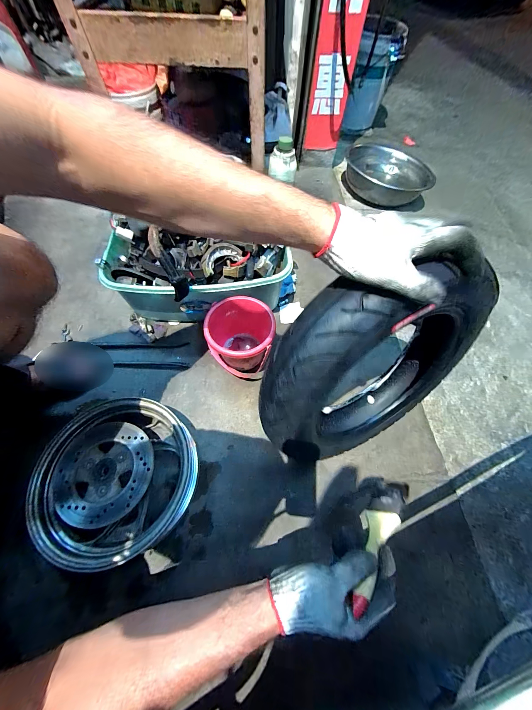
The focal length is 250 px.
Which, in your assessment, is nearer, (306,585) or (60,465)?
(306,585)

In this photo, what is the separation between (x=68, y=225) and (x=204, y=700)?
4.120ft

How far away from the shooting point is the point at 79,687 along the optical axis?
226mm

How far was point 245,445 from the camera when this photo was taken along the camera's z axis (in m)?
0.547

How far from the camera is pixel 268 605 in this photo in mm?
268

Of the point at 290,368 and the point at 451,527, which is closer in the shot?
the point at 290,368

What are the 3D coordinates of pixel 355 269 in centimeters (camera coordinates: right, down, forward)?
(8.2, -7.9, 23.1)

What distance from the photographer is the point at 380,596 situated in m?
0.268

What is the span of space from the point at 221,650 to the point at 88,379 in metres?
0.554

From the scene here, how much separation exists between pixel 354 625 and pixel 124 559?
0.337 m

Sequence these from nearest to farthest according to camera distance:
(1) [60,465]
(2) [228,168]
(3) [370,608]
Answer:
1. (2) [228,168]
2. (3) [370,608]
3. (1) [60,465]

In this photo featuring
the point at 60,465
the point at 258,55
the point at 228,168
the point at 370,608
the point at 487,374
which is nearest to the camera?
the point at 228,168

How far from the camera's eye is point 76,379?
57.8 centimetres

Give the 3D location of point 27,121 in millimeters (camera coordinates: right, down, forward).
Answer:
(-175, -171, 185)

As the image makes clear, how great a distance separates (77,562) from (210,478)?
0.748 feet

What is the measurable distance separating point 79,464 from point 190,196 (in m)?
0.466

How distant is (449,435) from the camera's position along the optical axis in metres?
0.582

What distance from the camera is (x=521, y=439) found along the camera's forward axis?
0.608 m

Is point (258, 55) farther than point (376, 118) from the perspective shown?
No

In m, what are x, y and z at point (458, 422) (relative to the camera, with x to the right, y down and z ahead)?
(0.460, 0.160, 0.603)

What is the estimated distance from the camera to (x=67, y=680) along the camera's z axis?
9.00 inches

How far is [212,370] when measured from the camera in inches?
24.73

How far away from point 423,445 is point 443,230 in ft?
1.591
